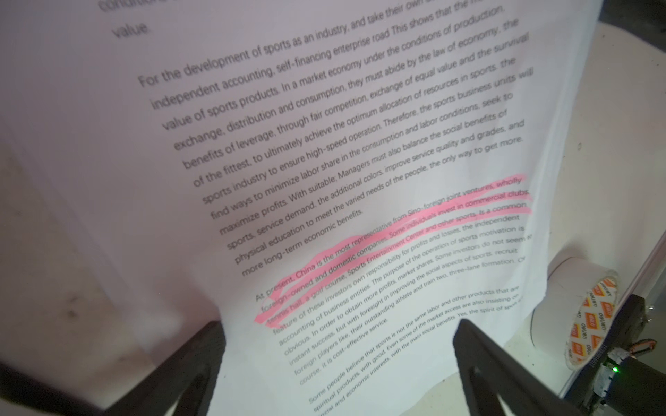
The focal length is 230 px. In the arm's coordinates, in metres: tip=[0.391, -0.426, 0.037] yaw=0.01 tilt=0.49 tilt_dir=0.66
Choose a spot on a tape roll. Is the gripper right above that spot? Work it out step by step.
Tape roll: pixel (572, 318)
Going straight down, the gripper lands at: (315, 309)
Offset right in the image ≈ 0.210 m
Offset up in the image ≈ -0.049 m
Image right, in the arm's axes = (cos(yaw), sin(yaw)) = (cos(0.01), sin(0.01)) = (1.000, 0.010)
Image up, in the arm's axes = (-sin(yaw), cos(yaw)) = (-0.010, 1.000)
Move = offset right × image right + offset up × image up = 0.210 × (1.000, 0.010) + (-0.049) × (-0.010, 1.000) = (0.210, -0.047) m
New position = tip + move = (0.391, -0.426) + (0.210, -0.047) = (0.601, -0.473) m
Length of the move = √(0.210² + (-0.047)²) = 0.215 m
Lined up (within 0.02 m)? 0.215 ≥ 0.02, so no
